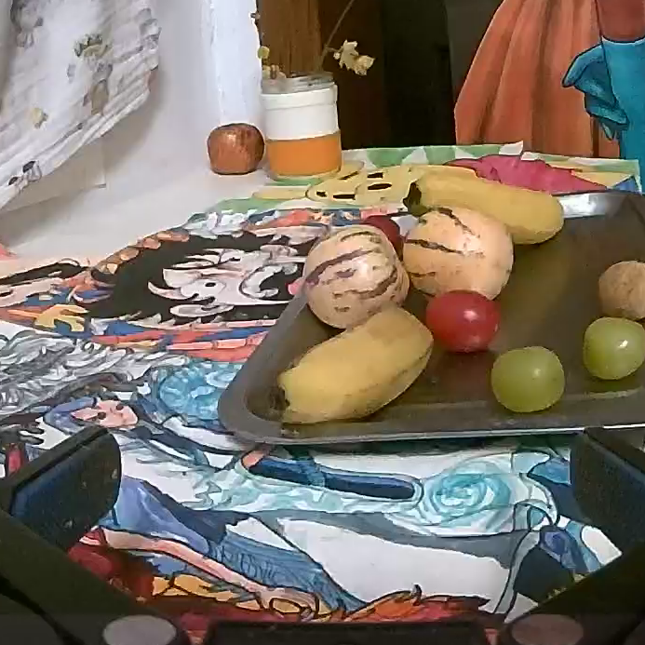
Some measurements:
**Suppose two copies of the red cherry tomato at (463, 320) slid sideways at the same speed in opposite directions. Which way, left or right, is the one that exits the photo last going?**
left

**Suppose two grippers wait at opposite side edges of the image. Which one, right or left, has the shorter reach to the red cherry tomato at (463, 320)?**
right

**To get the banana sliding toward the small brown round fruit at (628, 288), which side of it do I hit, left or right, camera view?**
left

**Two claims: the banana is to the left of the small brown round fruit at (628, 288), or the banana is to the right of the small brown round fruit at (628, 288), from the camera's view. Which direction appears in the false claim: left or right?**
right

